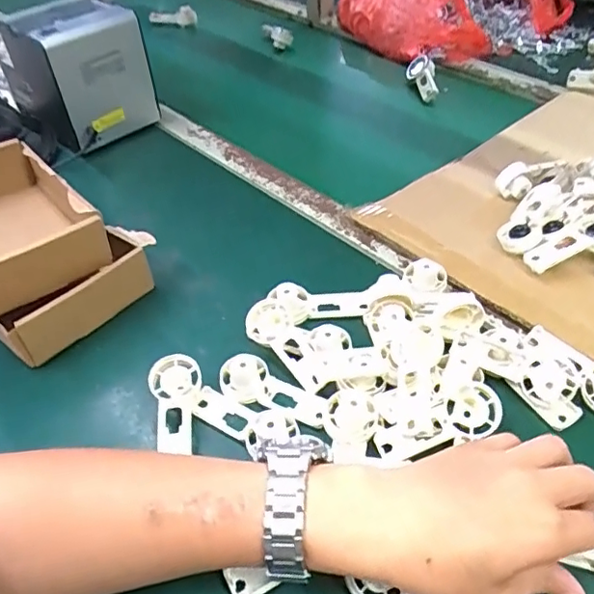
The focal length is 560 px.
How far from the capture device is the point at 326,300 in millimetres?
516

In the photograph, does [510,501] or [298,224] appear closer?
[510,501]

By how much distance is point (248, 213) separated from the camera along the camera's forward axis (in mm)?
616

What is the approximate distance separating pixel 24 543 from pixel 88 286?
0.232 meters

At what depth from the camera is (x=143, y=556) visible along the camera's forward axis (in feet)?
1.010

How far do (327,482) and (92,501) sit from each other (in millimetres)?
130

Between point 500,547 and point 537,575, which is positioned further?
point 537,575

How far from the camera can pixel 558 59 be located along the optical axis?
3.047 ft

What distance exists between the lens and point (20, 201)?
568 millimetres

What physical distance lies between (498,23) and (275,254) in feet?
2.533

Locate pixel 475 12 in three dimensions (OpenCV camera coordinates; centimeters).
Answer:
(34.4, -54.8, 107.9)

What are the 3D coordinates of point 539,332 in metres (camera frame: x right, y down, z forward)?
(0.203, 0.029, 0.469)

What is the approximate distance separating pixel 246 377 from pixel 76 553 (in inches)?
6.88

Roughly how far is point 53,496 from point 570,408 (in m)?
0.356

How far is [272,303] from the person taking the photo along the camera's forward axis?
1.564 feet

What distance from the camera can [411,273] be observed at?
52.6 centimetres

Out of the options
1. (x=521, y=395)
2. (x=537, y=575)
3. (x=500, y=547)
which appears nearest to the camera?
(x=500, y=547)

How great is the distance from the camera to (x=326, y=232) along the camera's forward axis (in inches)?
23.70

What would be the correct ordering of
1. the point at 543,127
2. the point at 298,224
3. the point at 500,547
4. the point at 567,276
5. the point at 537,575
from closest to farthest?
1. the point at 500,547
2. the point at 537,575
3. the point at 567,276
4. the point at 298,224
5. the point at 543,127

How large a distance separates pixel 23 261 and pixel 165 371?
14.5 centimetres

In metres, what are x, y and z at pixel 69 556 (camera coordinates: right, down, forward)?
(-0.123, 0.141, 0.304)

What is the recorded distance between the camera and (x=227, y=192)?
25.30 inches
